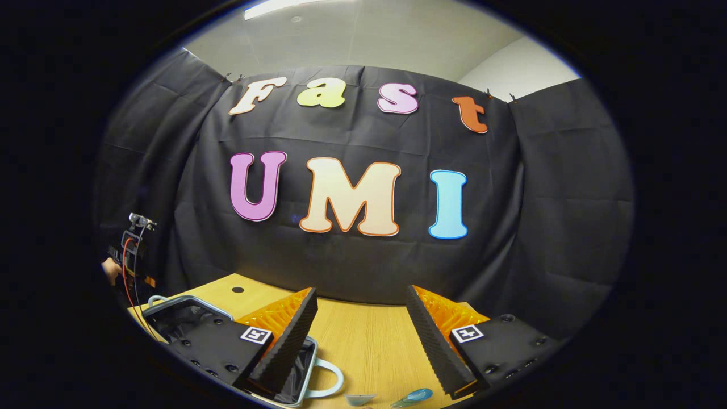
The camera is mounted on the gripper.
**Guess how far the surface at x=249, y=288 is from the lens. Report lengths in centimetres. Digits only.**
60.6

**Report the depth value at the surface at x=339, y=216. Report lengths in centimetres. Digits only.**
65.1

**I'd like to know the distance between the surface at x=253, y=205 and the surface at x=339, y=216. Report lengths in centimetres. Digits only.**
34.6

